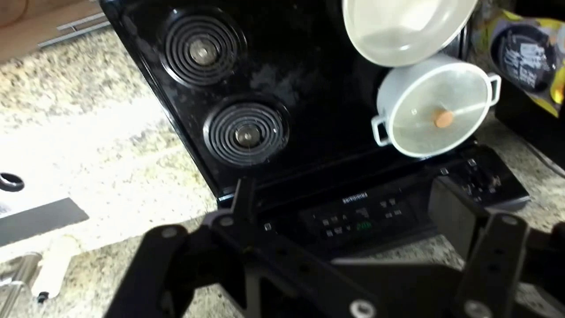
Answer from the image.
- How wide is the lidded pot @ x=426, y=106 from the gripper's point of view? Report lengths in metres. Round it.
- 0.26 m
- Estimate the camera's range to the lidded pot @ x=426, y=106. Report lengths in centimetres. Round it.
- 75 cm
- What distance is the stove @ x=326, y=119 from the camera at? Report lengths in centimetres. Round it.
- 85 cm
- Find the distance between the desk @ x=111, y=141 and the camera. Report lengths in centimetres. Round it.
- 85 cm
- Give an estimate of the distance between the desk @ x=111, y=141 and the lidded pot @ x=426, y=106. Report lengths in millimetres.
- 791 mm
